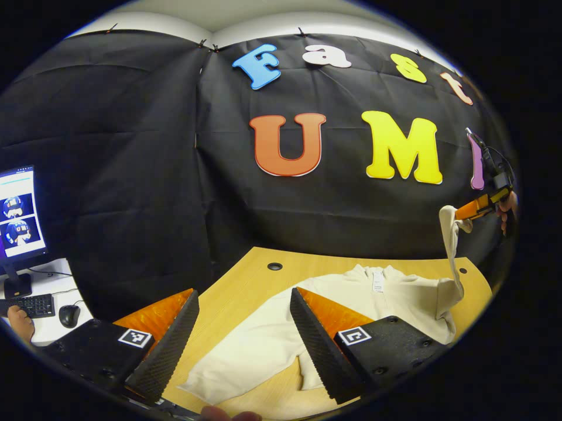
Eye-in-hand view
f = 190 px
### how far apart the spot at pixel <153, 307> and the cream garment at <389, 292>
No need to be exact. Write numbers in words.
Fifty-three centimetres

### The spot at pixel <284, 104> to the spot at pixel <388, 114>, how far? No need to be exact. Write numbers in words.
Forty-four centimetres

### How much distance lies between the spot at pixel <335, 188> and the spot at pixel <146, 230>, point to point? No need to be exact. Write numbers in words.
Seventy-six centimetres

### Give the range difference of the spot at pixel <388, 114> relative to the cream garment at <389, 292>. No need to be exact. Write numbers in words.
Sixteen centimetres

### How far back from the lens is the spot at pixel <284, 104>? No need to be exact. Write numbers in words.
Sixty-eight centimetres

